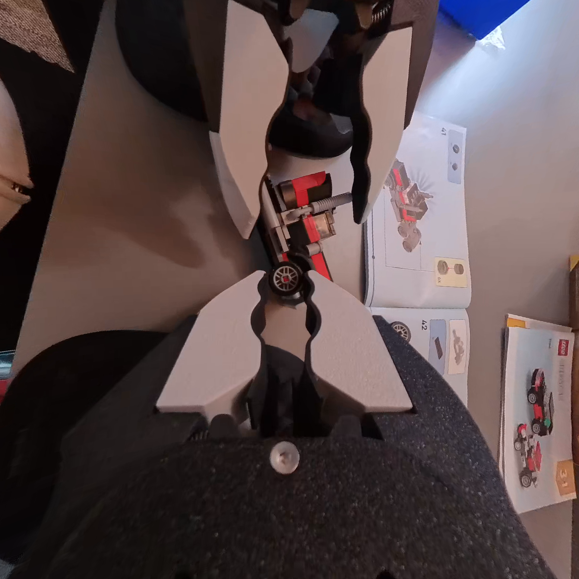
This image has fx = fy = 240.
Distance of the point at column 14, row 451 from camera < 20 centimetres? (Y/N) Y
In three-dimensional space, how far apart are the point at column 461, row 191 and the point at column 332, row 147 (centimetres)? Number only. 16.2
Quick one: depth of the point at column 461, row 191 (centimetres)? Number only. 26.2
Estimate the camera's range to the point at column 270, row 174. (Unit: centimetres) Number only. 19.2
